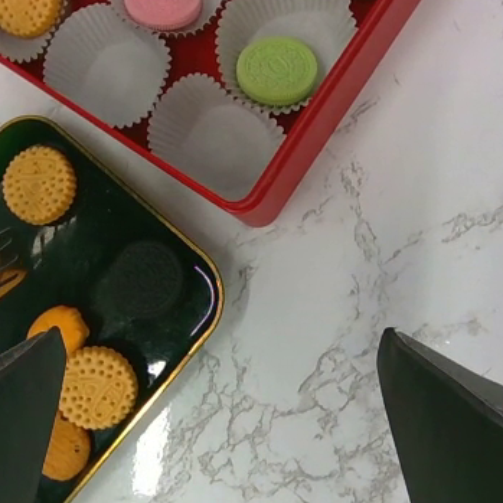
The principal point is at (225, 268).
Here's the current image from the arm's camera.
**Question:** How is the green cookie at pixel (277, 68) positioned relative to the gripper's fingertips? Answer with x, y, z in cm, where the camera axes are x right, y down, z forward.
**Answer:** (3.0, -12.9, 15.7)

